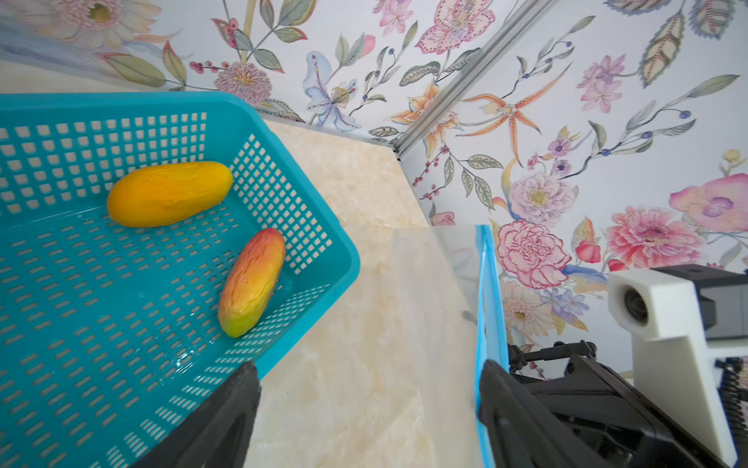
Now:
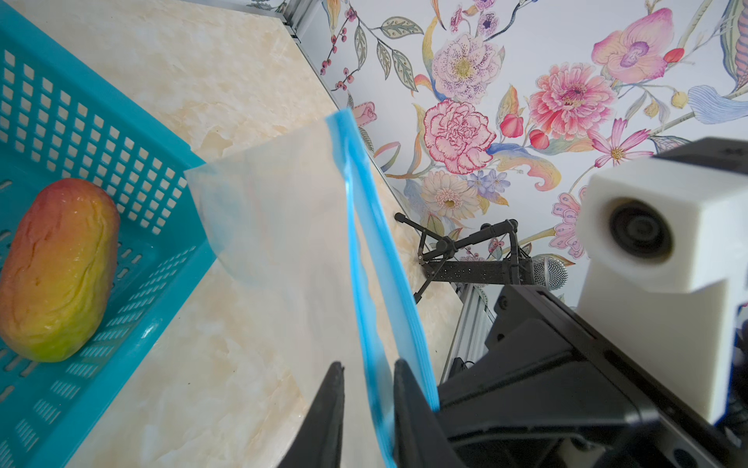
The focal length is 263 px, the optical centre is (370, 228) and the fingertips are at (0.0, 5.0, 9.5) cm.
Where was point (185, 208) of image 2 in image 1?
[323, 259]
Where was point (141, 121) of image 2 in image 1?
[320, 204]
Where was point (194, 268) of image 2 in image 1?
[330, 296]
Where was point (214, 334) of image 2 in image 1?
[310, 361]
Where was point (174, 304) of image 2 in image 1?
[311, 320]
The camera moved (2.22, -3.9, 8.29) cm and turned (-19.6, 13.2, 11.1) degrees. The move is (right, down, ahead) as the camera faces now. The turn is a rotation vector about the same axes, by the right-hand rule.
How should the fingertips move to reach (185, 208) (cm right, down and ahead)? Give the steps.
Same point in image 1: (323, 259)
Lens distortion: small
With the camera's turn undone = (323, 259) rotated by (19.6, -13.2, -11.1) degrees = (254, 183)
Disparity in x = 254 - 185 = 69 px
Pixels from centre = 254 - 370 = -116 px
Depth = (focal length · move right - pixels from centre · move ahead) / disparity = (263 · 2.22 - (-116) · 8.29) / 69 = (583.86 - (-961.64)) / 69 = 1545.5 / 69 = 22.4 cm
Right of the camera = (x - centre x) · depth / focal length = (185 - 370) · 22.4 / 263 = -15.8 cm
Down from the camera = (y - centre y) · depth / focal length = (208 - 228) · 22.4 / 263 = -1.7 cm
Offset = (right, down, depth) - fingertips = (-15.8, -1.7, 22.4) - (0.0, 5.0, 9.5) = (-15.8, -6.7, 12.9) cm
Would the fingertips close on that exact spot? no
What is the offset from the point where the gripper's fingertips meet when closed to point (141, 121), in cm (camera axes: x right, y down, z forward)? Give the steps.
Same point in image 1: (320, 204)
Lens distortion: small
With the camera's turn undone = (320, 204) rotated by (19.6, -13.2, -11.1) degrees = (230, 120)
Disparity in x = 230 - 141 = 89 px
Pixels from centre = 230 - 370 = -140 px
Depth = (focal length · move right - pixels from centre · move ahead) / disparity = (263 · 2.22 - (-140) · 8.29) / 89 = (583.86 - (-1160.6)) / 89 = 1744.46 / 89 = 19.6 cm
Right of the camera ≈ -17.1 cm
Down from the camera ≈ -7.4 cm
Offset = (right, down, depth) - fingertips = (-17.1, -7.4, 19.6) - (0.0, 5.0, 9.5) = (-17.1, -12.4, 10.1) cm
Would the fingertips close on that exact spot? no
